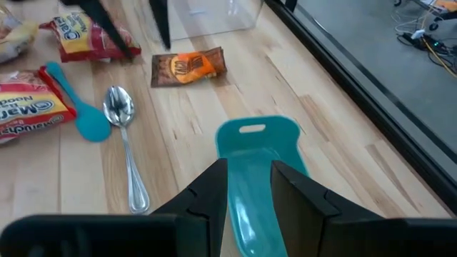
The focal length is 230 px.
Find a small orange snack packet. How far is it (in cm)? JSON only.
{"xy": [189, 66], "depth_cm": 39.1}
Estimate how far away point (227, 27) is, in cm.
46.8
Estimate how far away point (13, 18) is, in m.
0.34
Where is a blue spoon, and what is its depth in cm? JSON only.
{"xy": [79, 115], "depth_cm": 29.8}
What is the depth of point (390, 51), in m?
2.27
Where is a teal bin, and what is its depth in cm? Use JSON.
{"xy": [253, 153], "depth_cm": 31.4}
